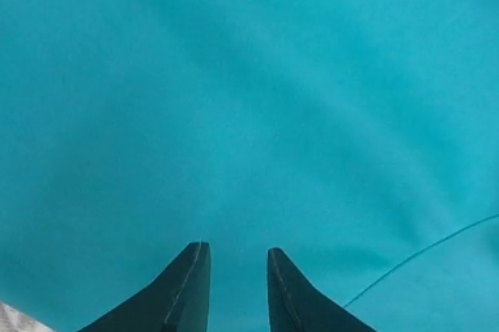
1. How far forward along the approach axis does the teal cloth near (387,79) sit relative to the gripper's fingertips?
67 mm
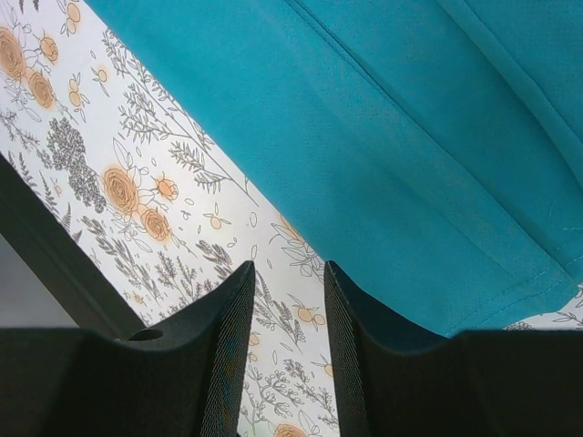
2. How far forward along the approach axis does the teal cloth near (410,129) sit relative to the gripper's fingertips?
57 mm
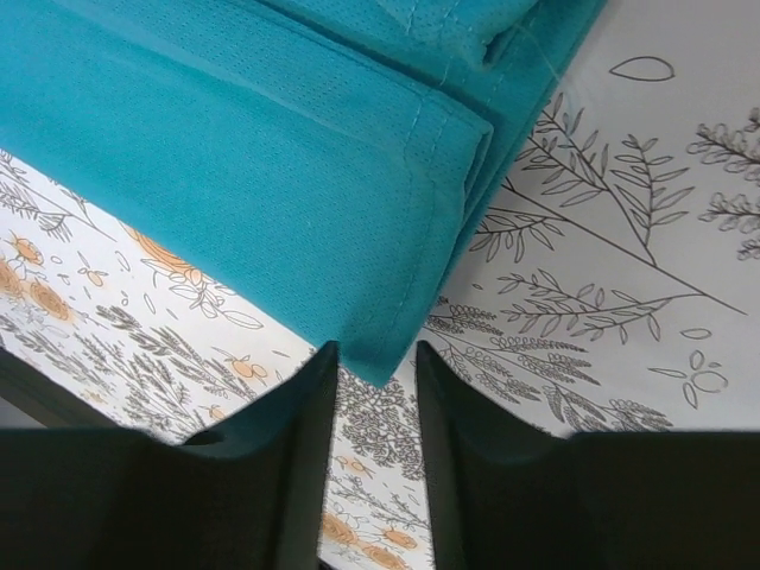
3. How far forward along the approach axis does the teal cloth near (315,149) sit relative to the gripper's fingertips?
31 mm
